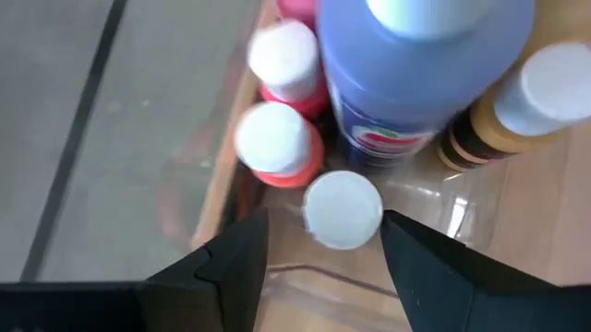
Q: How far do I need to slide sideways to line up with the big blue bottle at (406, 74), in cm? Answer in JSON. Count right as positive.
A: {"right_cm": 1.5}
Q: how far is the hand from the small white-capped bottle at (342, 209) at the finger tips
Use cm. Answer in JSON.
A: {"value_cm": 1.0}
